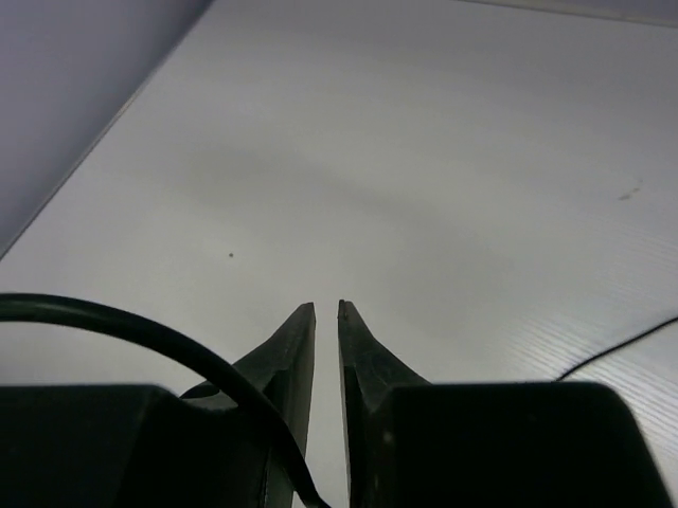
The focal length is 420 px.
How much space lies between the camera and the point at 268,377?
0.271ft

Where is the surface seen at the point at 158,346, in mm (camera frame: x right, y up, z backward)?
(-33, -16, -75)

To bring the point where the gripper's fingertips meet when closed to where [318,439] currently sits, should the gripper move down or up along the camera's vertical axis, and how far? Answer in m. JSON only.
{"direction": "down", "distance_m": 0.131}

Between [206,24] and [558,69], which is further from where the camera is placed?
[206,24]

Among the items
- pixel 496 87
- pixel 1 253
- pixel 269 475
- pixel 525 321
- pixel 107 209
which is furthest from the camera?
pixel 1 253

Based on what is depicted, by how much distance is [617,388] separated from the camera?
0.29 metres

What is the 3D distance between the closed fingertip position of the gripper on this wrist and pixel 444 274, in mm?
235

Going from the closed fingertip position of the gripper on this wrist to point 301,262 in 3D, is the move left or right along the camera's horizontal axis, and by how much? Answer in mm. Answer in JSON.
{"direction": "left", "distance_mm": 34}

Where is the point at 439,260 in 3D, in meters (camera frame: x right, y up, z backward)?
(0.087, -0.003, -0.371)

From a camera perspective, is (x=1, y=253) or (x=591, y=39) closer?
(x=591, y=39)

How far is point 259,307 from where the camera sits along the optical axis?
1.350 feet

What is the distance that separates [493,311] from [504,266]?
41mm

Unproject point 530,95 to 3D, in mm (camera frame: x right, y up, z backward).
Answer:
(186, 159, -408)

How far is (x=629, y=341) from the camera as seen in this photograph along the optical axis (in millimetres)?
300

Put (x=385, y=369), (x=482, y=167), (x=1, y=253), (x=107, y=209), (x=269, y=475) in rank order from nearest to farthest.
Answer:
(x=269, y=475) → (x=385, y=369) → (x=482, y=167) → (x=107, y=209) → (x=1, y=253)

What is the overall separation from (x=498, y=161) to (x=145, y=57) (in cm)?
60.4

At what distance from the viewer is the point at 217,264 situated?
44.9 cm

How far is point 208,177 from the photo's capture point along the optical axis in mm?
507

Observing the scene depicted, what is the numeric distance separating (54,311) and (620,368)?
1.122 ft

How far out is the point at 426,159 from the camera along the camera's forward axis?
1.367 ft

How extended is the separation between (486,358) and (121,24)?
702 millimetres

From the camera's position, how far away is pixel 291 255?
0.42 m

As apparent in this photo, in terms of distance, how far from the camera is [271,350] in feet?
0.32

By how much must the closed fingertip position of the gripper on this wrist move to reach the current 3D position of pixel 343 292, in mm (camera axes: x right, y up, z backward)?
(8, -14, -239)

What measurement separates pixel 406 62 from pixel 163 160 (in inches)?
12.95

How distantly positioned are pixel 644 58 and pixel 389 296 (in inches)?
12.79

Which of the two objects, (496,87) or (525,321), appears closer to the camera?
(525,321)
